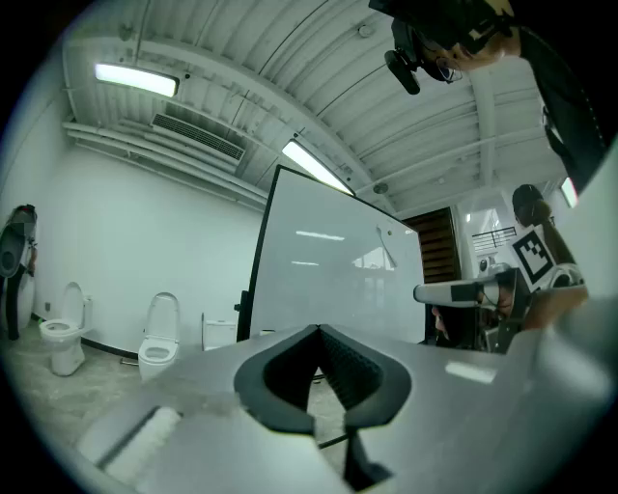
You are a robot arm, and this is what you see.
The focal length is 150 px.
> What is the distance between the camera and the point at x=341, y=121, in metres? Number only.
1.18
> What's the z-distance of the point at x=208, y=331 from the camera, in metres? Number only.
1.53
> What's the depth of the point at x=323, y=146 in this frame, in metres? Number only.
1.48
